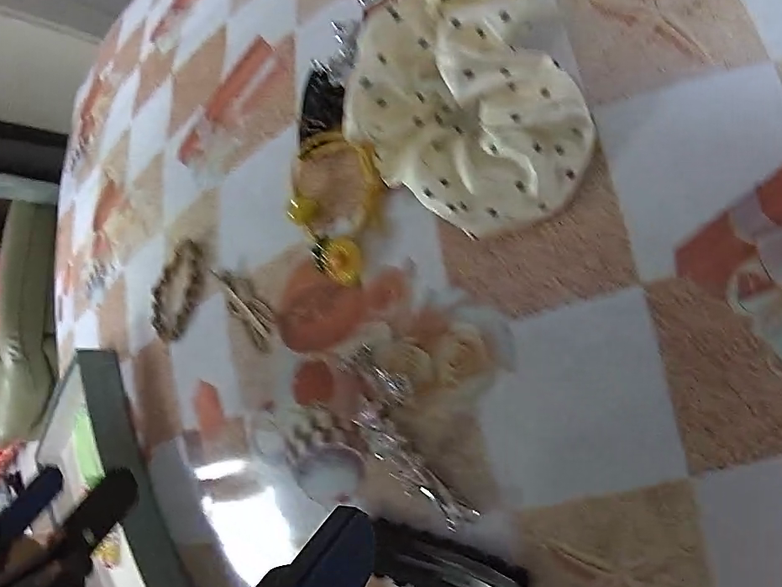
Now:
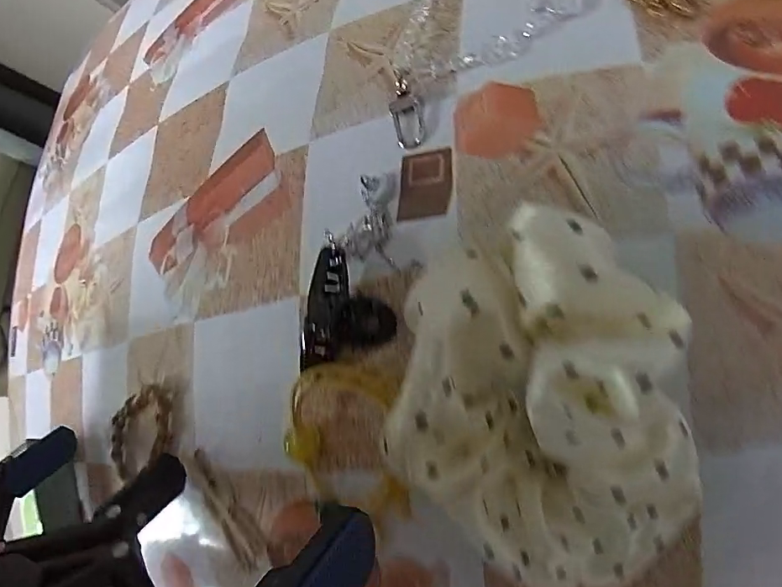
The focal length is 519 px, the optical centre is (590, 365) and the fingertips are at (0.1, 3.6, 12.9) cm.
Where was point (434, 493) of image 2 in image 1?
[382, 142]
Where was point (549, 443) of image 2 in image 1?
[458, 86]
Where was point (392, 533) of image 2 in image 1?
[371, 255]
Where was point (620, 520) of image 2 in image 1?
[529, 150]
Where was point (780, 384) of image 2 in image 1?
[649, 51]
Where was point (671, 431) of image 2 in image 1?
[547, 66]
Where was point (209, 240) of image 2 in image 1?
[226, 121]
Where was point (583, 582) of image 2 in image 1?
[511, 217]
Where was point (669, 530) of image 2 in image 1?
[574, 158]
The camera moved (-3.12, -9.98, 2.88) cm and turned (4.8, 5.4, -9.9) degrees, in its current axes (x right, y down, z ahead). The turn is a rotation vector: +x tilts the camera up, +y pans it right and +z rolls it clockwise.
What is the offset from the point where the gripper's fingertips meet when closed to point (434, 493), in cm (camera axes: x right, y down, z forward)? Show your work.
Match in image 1: (382, 142)
Lens distortion: too large to triangulate
Estimated depth ≈ 11.6 cm
Right of the camera ≈ -3.7 cm
Down from the camera ≈ 3.0 cm
From the fingertips = (right, down, depth) - fingertips = (-3.7, 3.0, 11.6) - (0.1, 3.6, 12.9) = (-3.8, -0.6, -1.3) cm
If I closed now, would that point be between the fingertips? maybe
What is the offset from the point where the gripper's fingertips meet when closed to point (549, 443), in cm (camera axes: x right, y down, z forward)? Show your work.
Match in image 1: (458, 86)
Lens distortion: too large to triangulate
Estimated depth ≈ 11.6 cm
Right of the camera = (x - centre x) · depth / focal length = (549 - 590) · 11.6 / 519 = -0.9 cm
Down from the camera = (y - centre y) · depth / focal length = (443 - 365) · 11.6 / 519 = 1.7 cm
From the fingertips = (right, down, depth) - fingertips = (-0.9, 1.7, 11.6) - (0.1, 3.6, 12.9) = (-1.0, -1.9, -1.3) cm
If I closed now, would that point be between the fingertips? no
